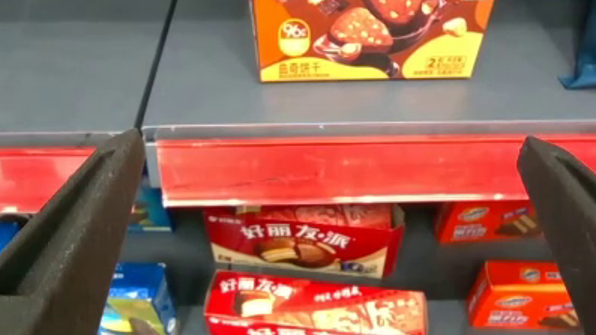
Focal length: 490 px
(1) How far into the scene is the spot at column 279, row 245, counting from the camera in mm?
Solution: 641 mm
(2) Of the spot at column 167, row 257 and the spot at column 158, row 30, which has the smaller depth?
Solution: The spot at column 158, row 30
(3) Range to the spot at column 388, row 179 in mm?
Solution: 290 mm
(4) what depth is the spot at column 401, row 298 at
I need it in mm.
Solution: 525 mm
(5) How far back from the lens is the spot at column 425, row 8 in mm?
Solution: 274 mm
(6) What's the distance between the spot at column 388, row 179 and the spot at column 167, row 257 in mm?
Solution: 486 mm
(7) Estimate the camera's range to the spot at column 433, row 12. I need it in mm.
Solution: 275 mm
(8) How far from the spot at column 433, row 12 is the spot at column 401, row 298 in mm?
Solution: 339 mm
